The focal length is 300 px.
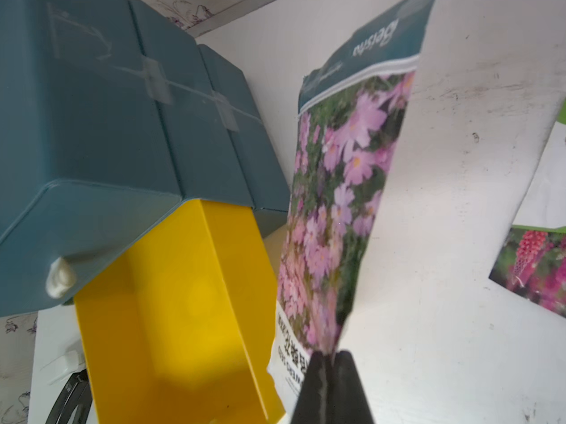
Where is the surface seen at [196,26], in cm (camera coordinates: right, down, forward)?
(-13.4, -27.6, 48.7)

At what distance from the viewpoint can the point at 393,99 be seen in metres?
0.072

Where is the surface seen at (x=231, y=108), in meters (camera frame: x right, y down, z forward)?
(-0.052, -0.103, 0.322)

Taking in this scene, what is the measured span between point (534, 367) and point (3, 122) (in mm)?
392

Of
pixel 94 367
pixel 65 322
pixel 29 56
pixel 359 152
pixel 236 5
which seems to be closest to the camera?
pixel 359 152

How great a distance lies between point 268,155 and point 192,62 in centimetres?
11.2

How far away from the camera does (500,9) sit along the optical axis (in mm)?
233

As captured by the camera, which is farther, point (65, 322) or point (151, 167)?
point (65, 322)

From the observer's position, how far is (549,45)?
211 mm

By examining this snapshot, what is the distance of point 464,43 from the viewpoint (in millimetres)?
248

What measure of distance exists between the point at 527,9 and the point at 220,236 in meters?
0.307

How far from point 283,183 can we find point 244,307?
153 mm

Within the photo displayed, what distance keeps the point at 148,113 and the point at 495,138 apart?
27.4cm

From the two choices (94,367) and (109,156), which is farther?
(94,367)

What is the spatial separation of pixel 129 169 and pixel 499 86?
0.289 meters

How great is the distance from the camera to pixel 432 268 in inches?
10.02

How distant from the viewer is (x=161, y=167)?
0.212 meters

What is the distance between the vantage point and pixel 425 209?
0.260m

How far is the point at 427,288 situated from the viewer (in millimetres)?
256

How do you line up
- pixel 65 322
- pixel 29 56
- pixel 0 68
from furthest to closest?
pixel 65 322, pixel 0 68, pixel 29 56

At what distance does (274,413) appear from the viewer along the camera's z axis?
0.197m

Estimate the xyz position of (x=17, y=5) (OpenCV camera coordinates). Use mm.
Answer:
(-159, -118, 201)

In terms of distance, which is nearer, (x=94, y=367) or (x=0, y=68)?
(x=0, y=68)
